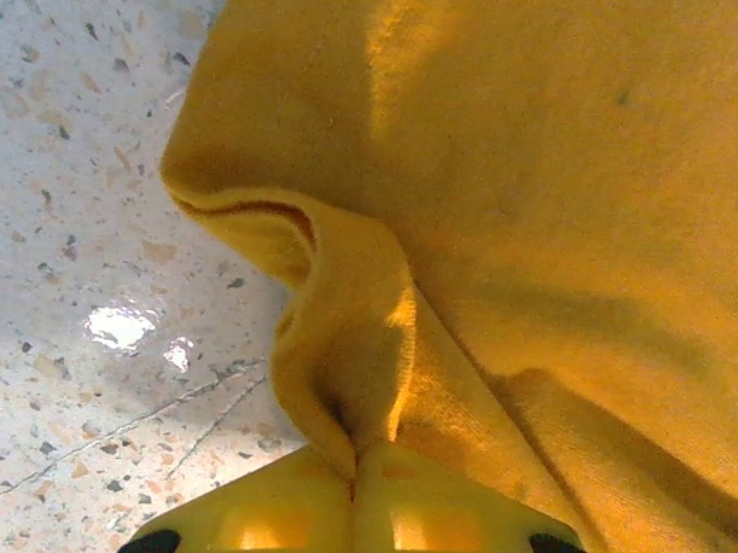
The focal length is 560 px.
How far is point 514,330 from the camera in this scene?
0.294 feet

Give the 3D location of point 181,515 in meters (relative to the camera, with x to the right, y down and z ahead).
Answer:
(-0.023, 0.029, 0.066)

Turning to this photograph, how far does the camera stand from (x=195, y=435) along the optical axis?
0.327ft

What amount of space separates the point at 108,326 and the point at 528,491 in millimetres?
77

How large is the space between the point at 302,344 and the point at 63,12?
59 mm

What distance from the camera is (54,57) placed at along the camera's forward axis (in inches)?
3.09

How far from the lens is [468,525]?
0.069 meters

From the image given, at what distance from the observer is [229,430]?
3.92 inches

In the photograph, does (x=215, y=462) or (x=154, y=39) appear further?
(x=215, y=462)

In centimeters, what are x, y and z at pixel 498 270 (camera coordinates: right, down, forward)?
(2.0, -0.1, 8.7)

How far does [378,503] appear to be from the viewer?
0.070 metres

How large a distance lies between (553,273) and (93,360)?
0.078m

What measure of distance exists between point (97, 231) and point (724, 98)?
0.097 meters

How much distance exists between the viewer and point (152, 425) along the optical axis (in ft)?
0.323

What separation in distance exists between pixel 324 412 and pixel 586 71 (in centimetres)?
6.2

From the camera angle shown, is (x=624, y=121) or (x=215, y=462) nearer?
(x=624, y=121)

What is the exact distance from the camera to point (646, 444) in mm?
97

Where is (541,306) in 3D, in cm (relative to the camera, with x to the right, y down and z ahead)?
(2.7, 0.5, 8.9)

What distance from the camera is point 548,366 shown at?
9.2cm
